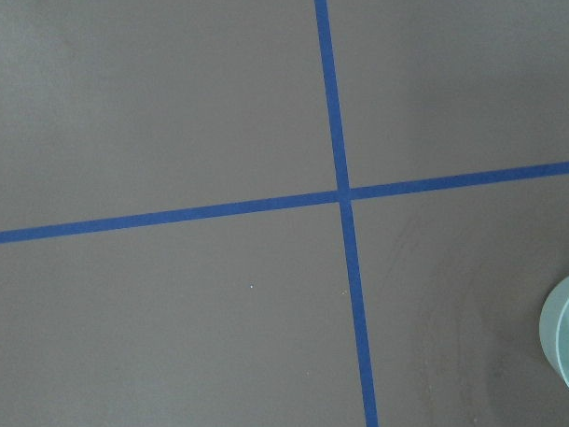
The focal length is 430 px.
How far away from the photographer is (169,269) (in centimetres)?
36.5

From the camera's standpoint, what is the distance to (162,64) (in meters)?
0.366

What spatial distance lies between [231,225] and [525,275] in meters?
0.246

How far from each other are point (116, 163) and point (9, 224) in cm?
10.5

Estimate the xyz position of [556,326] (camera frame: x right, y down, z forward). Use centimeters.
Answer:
(20.3, 8.4, 32.0)

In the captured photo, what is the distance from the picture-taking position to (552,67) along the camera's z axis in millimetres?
355

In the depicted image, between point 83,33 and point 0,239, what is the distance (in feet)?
0.621

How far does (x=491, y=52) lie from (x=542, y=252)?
17.0cm

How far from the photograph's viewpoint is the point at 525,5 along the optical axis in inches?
14.00

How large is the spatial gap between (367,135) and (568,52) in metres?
0.179

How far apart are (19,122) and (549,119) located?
17.52 inches

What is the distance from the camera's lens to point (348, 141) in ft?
1.183

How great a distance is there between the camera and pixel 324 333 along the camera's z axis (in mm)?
360

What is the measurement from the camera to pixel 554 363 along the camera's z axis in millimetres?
325

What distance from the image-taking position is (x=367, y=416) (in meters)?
0.359

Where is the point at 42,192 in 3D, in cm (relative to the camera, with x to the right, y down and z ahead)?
(-20.5, -1.7, 36.8)

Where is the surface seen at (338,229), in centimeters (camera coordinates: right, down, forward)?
(4.5, 1.3, 36.0)

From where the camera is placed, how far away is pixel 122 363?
366mm
